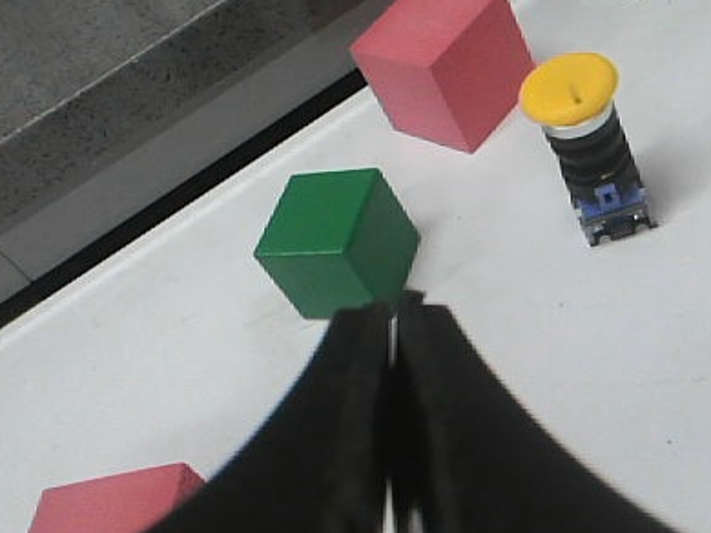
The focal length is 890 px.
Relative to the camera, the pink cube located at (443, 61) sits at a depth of 42.4 centimeters.
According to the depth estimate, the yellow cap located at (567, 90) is 33.4 centimeters from the camera.
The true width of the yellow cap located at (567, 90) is 3.6 centimeters.
